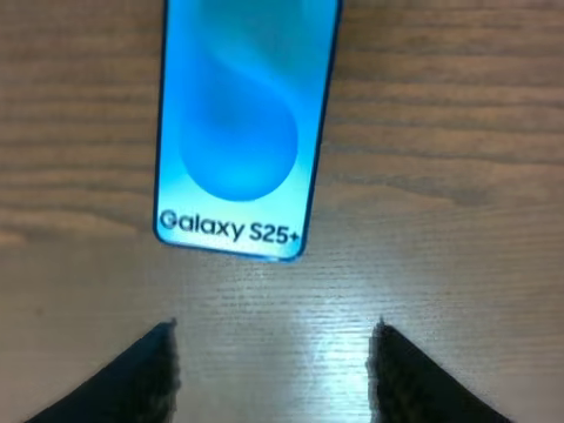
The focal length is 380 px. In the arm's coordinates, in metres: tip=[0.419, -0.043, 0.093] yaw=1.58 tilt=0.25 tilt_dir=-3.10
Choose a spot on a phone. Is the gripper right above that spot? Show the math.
Phone: at (248, 47)
Where the gripper would land: (276, 243)
Offset right in the picture ≈ -0.013 m
Offset up in the picture ≈ 0.088 m
Picture right, in the arm's axes = (cos(yaw), sin(yaw)) = (cos(1.58), sin(1.58)) = (-0.009, 1.000)
Picture up, in the arm's axes = (-sin(yaw), cos(yaw)) = (-1.000, -0.009)
Move = offset right × picture right + offset up × picture up = -0.013 × (-0.009, 1.000) + 0.088 × (-1.000, -0.009) = (-0.088, -0.014) m
Goal = tip + move = (0.419, -0.043) + (-0.088, -0.014) = (0.331, -0.057) m
Distance to move = √((-0.088)² + (-0.014)²) = 0.089 m
Lined up (within 0.02 m)? 0.089 ≥ 0.02, so no
